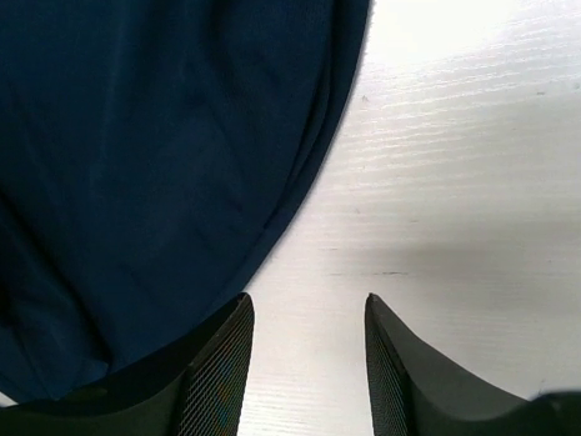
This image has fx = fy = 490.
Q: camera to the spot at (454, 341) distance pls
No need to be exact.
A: About 23 cm
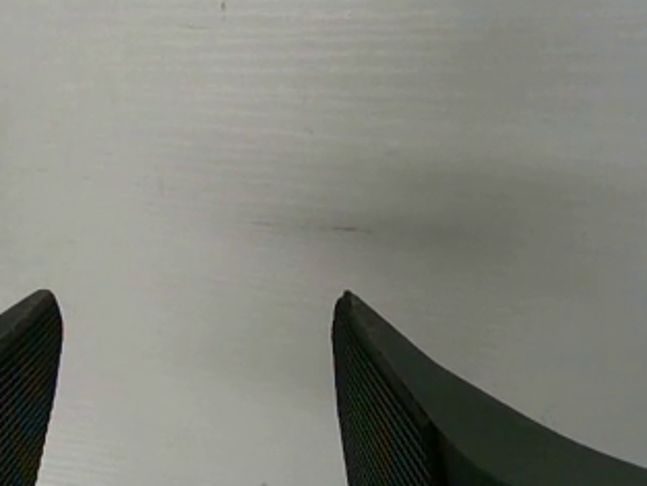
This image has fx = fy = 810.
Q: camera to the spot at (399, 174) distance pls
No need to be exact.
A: About 24 cm
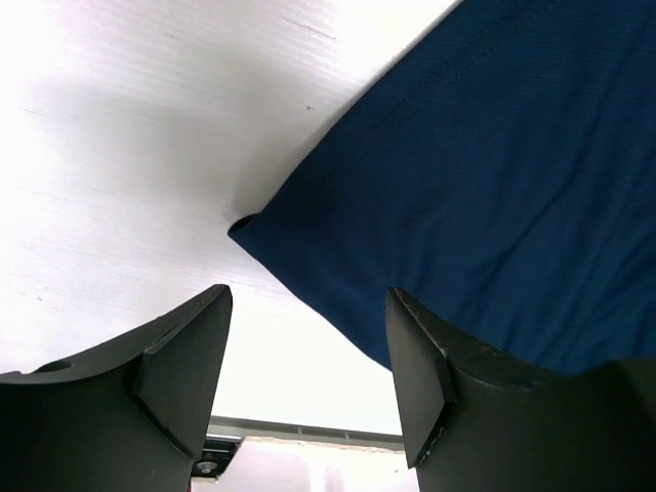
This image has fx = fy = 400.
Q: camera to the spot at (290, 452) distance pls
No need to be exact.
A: About 42 cm
